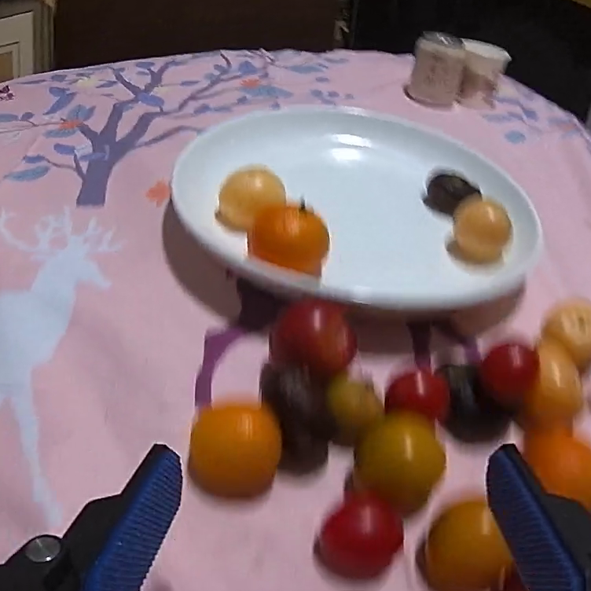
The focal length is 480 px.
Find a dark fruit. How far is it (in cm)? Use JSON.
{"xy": [477, 419], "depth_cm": 21.3}
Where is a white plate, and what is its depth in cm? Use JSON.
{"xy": [359, 167], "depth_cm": 39.3}
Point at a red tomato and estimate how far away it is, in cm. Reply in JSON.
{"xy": [363, 536], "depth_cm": 16.2}
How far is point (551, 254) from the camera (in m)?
0.353
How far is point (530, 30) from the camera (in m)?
1.320
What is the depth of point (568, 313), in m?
0.259
